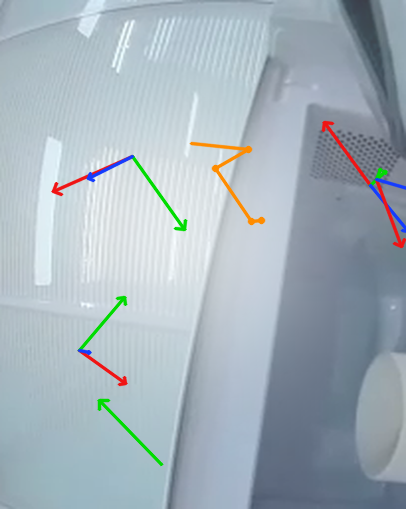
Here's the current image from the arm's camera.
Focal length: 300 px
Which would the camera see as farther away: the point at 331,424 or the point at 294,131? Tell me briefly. Probably the point at 331,424.
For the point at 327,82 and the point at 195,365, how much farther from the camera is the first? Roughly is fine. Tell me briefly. Roughly 7 cm.
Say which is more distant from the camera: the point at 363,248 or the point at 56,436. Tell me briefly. The point at 56,436, by depth.
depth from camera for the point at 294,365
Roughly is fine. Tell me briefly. Approximately 36 cm.
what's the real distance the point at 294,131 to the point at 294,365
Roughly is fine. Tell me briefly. About 30 cm apart.
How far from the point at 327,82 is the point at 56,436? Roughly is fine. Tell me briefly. Looks like 144 cm.
